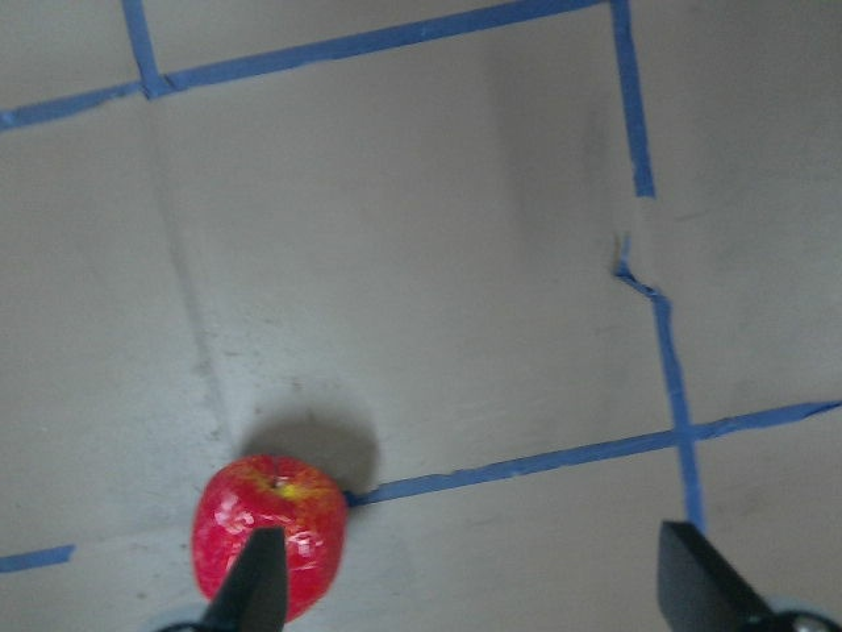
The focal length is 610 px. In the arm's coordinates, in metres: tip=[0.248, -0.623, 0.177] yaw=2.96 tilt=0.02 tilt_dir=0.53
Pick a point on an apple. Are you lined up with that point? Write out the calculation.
Apple: pixel (261, 490)
Where the gripper would land: (451, 387)
Gap right in the picture ≈ -0.098 m
Gap up in the picture ≈ -0.043 m
Picture right, in the arm's axes = (cos(yaw), sin(yaw)) = (cos(2.96), sin(2.96)) = (-0.984, 0.181)
Picture up, in the arm's axes = (-sin(yaw), cos(yaw)) = (-0.181, -0.984)
Move = gap right × picture right + gap up × picture up = -0.098 × (-0.984, 0.181) + (-0.043) × (-0.181, -0.984) = (0.104, 0.025) m
New position = tip + move = (0.248, -0.623) + (0.104, 0.025) = (0.352, -0.598) m
Distance to move = √(0.104² + 0.025²) = 0.107 m
Lined up (within 0.02 m)? 0.107 ≥ 0.02, so no
